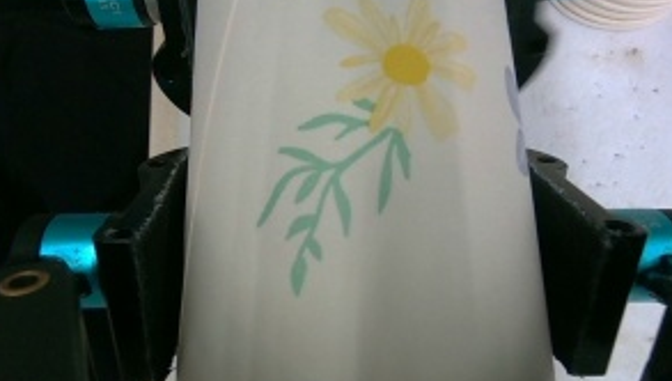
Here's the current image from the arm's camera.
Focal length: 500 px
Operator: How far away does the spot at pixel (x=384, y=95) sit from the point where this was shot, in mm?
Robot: 63 mm.
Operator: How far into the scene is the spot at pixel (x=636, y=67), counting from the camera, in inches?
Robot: 9.3 in.
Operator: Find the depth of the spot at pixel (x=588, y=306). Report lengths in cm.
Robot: 7.8 cm.
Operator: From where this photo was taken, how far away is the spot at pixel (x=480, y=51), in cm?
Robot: 7.2 cm.
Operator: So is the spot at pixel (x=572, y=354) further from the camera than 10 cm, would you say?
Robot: No.
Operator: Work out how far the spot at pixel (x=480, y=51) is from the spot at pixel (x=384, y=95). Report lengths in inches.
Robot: 0.7 in.
